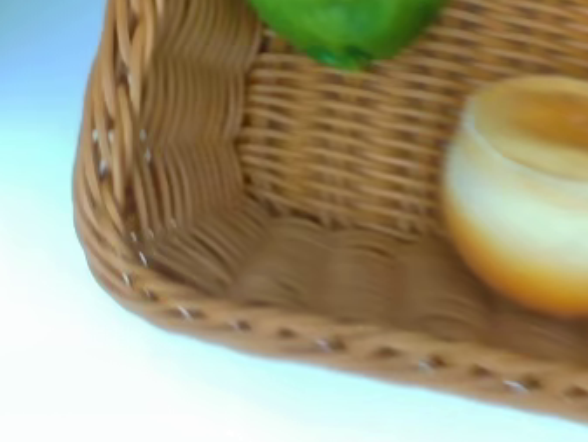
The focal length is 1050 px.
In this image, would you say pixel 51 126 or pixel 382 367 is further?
pixel 51 126

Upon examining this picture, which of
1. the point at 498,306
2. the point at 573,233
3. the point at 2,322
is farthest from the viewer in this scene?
the point at 2,322

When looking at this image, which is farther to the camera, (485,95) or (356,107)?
(356,107)

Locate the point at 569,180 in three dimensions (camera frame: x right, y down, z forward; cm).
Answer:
(6.6, -1.0, 25.1)

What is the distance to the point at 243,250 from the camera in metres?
0.287

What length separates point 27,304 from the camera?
32.8cm

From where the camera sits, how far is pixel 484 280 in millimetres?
276

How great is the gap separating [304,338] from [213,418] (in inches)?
3.17

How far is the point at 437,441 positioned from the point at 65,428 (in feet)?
0.375

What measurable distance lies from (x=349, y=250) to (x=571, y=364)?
72 millimetres

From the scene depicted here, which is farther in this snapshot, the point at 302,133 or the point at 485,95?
the point at 302,133

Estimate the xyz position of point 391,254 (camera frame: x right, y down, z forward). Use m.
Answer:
(0.029, 0.010, 0.308)

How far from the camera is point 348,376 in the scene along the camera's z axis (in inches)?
12.94

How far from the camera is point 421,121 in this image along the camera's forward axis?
318 mm

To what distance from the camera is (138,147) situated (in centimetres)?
26.7

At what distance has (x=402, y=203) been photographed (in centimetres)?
31.9

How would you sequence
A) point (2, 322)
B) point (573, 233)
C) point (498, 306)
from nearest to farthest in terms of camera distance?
1. point (573, 233)
2. point (498, 306)
3. point (2, 322)

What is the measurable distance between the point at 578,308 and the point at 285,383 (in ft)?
0.335

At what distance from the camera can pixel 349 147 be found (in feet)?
1.056

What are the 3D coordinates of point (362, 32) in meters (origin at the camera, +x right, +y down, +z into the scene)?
(0.018, -0.049, 0.270)

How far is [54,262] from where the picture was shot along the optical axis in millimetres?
329

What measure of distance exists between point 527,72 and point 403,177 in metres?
0.049
